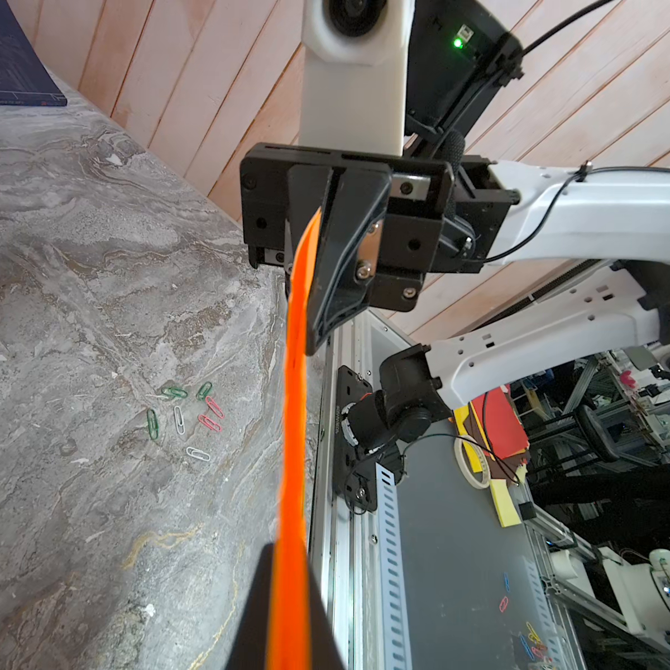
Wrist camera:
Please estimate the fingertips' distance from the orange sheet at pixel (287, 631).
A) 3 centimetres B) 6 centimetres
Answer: A) 3 centimetres
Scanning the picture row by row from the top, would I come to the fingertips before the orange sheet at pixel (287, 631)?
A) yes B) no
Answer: A) yes
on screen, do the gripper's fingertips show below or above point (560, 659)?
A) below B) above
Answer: B) above
